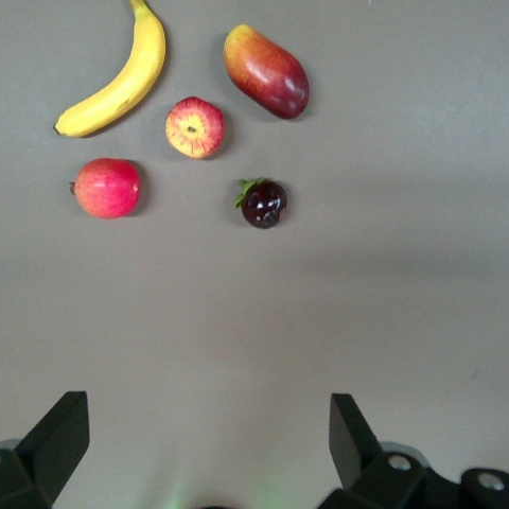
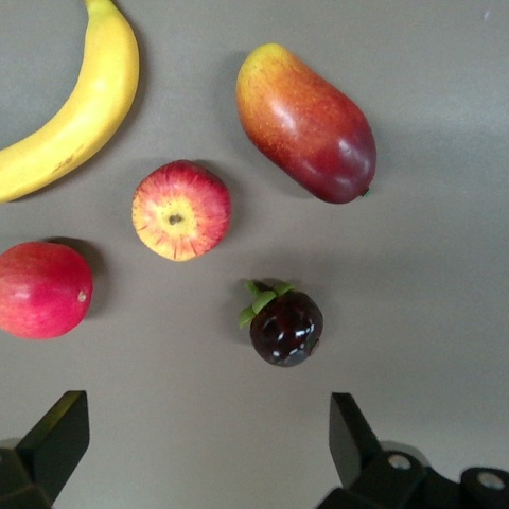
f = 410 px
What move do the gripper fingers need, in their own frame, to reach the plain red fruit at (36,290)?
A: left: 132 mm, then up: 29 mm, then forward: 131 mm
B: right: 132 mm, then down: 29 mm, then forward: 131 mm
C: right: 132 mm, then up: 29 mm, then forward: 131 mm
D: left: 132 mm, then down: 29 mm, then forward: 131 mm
A
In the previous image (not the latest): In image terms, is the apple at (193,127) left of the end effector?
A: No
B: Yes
B
